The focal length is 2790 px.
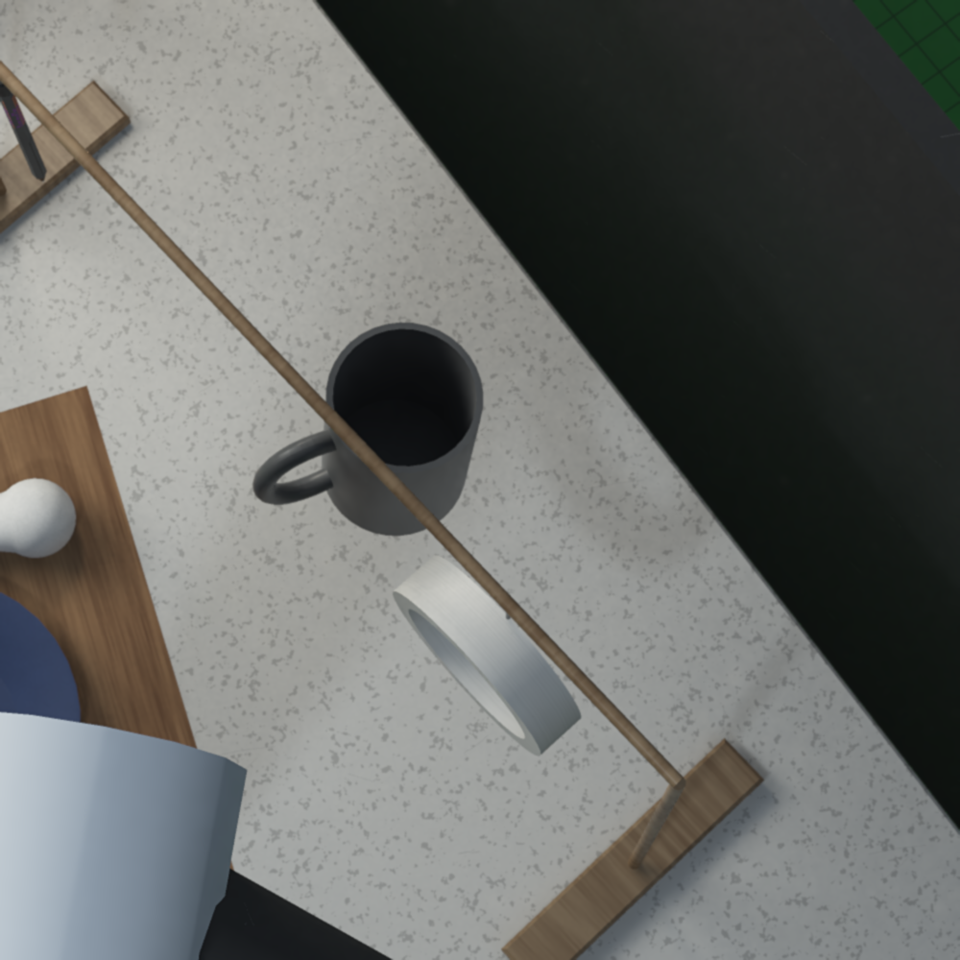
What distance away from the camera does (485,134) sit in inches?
80.13

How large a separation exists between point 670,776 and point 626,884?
0.316 metres

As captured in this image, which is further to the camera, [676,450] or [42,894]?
[676,450]

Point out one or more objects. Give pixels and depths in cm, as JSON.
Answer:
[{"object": "pencil", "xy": [22, 132], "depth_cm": 128.7}]

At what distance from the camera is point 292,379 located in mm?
1177

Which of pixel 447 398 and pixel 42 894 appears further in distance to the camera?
pixel 447 398

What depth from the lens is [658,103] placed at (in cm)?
161.6

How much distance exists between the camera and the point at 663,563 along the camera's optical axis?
1.493 m

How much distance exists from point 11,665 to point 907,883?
48.3cm

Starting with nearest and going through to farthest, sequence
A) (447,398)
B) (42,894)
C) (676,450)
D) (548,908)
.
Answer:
(42,894) < (447,398) < (548,908) < (676,450)

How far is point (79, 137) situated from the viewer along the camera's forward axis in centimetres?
153.7

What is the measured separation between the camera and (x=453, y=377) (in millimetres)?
1238

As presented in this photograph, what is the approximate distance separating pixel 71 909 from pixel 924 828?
0.843m

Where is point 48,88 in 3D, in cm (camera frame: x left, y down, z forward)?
(24.0, -21.8, 155.6)

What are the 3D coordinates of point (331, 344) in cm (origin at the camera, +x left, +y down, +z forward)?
(8.1, -7.4, 152.2)

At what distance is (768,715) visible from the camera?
1.474 meters

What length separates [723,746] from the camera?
1.458m

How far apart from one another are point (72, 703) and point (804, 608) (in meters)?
0.779
